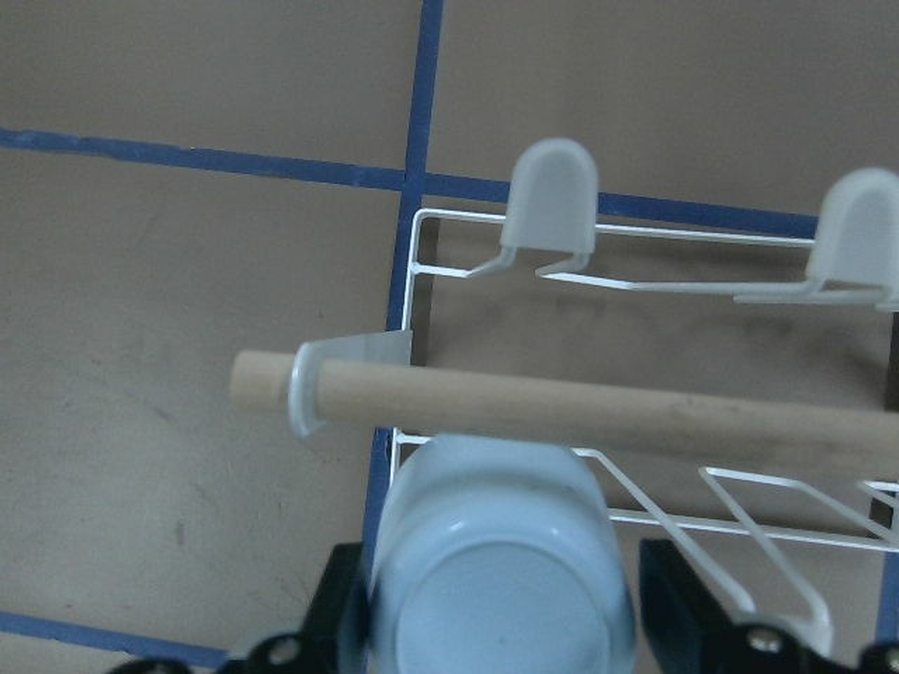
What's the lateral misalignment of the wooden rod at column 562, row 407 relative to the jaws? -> 1.0 centimeters to the right.
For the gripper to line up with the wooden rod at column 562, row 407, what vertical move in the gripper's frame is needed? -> 4.7 centimeters up.
